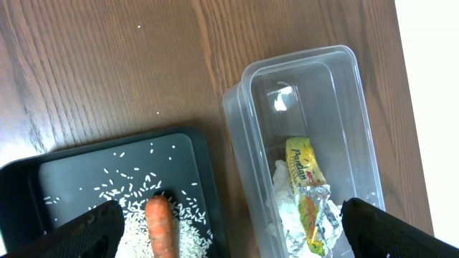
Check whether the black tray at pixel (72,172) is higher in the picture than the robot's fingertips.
Yes.
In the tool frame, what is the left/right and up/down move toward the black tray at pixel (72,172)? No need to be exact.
17 centimetres to the left, then 8 centimetres down.
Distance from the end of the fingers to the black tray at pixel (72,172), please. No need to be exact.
23 centimetres.
